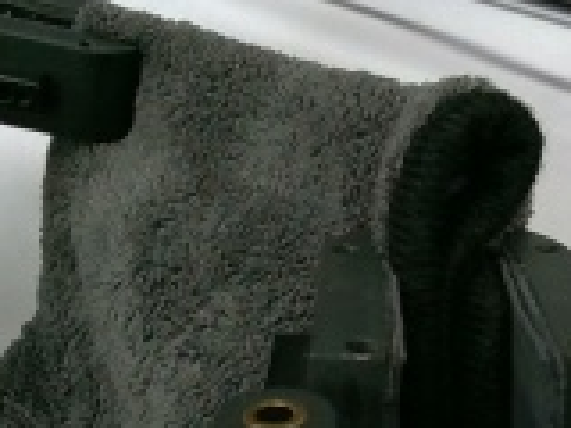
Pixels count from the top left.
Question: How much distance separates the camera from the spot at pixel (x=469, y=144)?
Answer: 3.7 inches

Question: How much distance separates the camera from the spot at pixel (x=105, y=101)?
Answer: 7.0 inches

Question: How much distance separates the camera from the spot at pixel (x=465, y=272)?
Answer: 3.7 inches

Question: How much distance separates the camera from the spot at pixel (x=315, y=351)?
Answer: 3.0 inches

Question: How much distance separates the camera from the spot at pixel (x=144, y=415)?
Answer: 6.8 inches

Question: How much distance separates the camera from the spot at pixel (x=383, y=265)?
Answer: 3.8 inches

